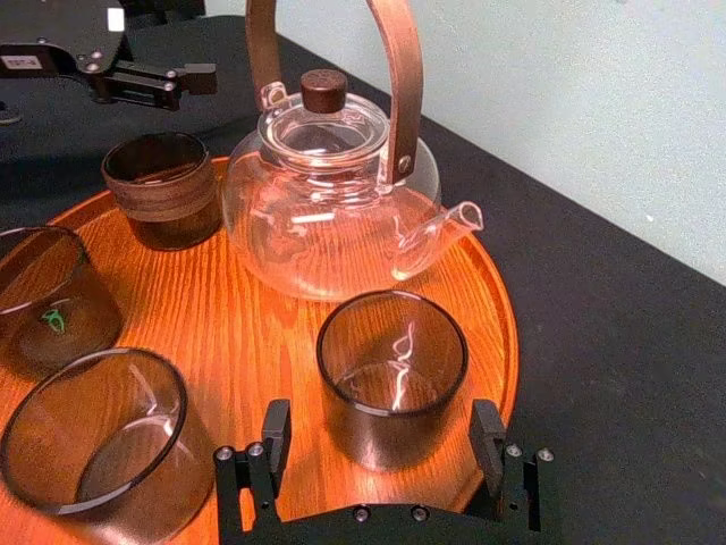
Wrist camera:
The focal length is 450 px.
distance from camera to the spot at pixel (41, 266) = 26.4 cm
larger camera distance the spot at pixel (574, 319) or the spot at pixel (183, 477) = the spot at pixel (574, 319)
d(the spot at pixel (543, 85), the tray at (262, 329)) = 29.6 cm
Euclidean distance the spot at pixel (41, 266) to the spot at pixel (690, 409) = 38.2 cm
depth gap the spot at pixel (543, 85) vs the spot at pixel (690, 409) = 12.0 cm
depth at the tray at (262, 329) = 27.7 cm
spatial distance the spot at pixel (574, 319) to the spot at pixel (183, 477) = 24.2 cm
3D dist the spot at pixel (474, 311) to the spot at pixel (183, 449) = 18.8 cm
